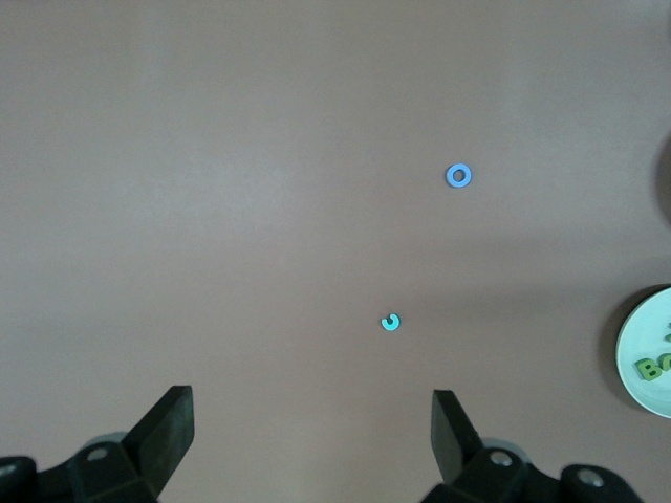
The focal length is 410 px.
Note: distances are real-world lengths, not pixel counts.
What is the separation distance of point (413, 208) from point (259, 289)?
0.258 m

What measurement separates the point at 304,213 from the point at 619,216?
45.0 centimetres

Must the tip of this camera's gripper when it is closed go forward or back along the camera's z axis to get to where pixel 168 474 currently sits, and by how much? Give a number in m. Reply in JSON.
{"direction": "back", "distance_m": 0.037}

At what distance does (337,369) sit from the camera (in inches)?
24.38

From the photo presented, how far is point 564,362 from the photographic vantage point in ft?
1.973

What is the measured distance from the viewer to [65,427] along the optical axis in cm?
65.2

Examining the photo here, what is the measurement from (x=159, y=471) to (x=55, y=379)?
666 millimetres

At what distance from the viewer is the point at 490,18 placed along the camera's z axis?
55.2 cm

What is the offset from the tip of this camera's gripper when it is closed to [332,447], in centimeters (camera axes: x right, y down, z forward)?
(0.1, 23.9, 46.9)

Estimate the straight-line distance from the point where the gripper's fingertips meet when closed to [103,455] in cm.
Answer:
7.8

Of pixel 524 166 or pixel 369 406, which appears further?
pixel 369 406

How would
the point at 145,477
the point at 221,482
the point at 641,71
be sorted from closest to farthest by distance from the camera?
the point at 145,477, the point at 641,71, the point at 221,482

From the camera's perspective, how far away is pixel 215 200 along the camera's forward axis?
0.599 meters

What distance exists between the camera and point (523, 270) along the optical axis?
0.589 m

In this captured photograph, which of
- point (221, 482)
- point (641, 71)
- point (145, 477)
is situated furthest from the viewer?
point (221, 482)

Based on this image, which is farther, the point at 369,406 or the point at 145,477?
the point at 369,406

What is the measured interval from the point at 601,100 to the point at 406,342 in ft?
1.432

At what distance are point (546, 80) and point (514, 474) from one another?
0.599 m

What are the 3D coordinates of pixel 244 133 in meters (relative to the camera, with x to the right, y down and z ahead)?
(-0.136, -0.177, 0.585)

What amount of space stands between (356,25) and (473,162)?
0.824 ft

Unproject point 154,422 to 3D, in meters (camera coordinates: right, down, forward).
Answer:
(-0.058, 0.052, 0.126)

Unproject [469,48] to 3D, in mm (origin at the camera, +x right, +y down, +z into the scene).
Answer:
(180, -287, 558)

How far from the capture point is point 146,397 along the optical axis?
63.9 cm

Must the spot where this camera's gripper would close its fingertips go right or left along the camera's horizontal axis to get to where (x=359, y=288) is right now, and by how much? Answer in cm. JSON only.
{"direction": "right", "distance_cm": 4.0}

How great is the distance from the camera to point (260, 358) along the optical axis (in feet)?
2.043

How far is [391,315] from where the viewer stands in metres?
0.604

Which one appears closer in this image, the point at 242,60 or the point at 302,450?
the point at 242,60
